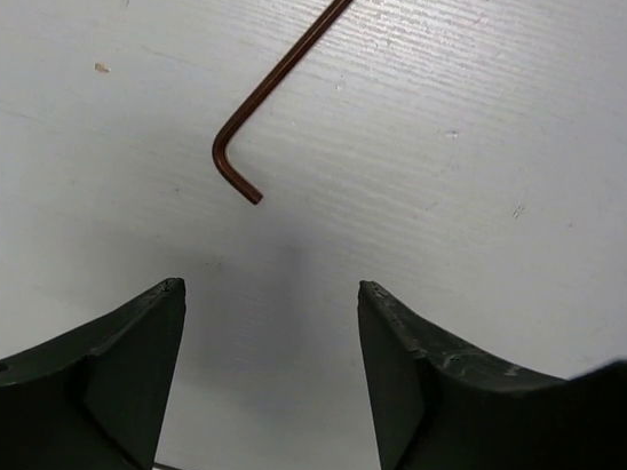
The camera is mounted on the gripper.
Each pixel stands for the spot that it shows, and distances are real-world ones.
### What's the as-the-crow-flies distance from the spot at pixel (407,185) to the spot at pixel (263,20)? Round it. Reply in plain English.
I'd say 10 cm.

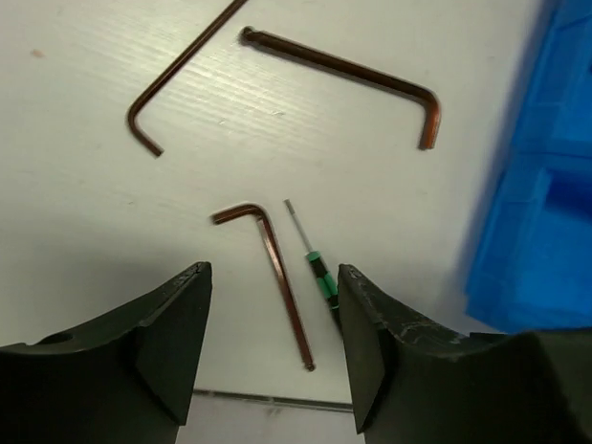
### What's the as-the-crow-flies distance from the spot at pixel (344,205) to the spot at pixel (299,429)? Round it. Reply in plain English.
I'd say 21 cm.

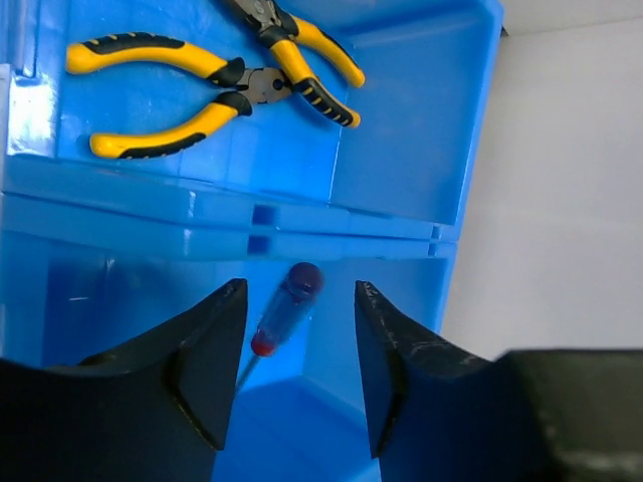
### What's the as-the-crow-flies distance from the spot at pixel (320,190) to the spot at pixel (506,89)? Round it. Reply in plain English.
I'd say 39 cm.

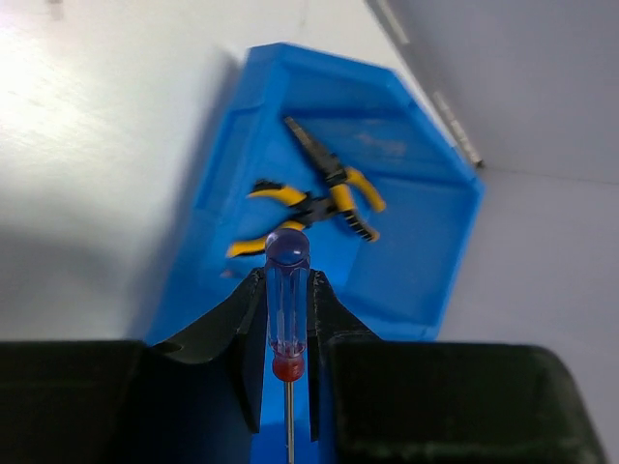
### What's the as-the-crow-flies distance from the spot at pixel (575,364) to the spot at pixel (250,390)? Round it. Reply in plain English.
I'd say 62 cm.

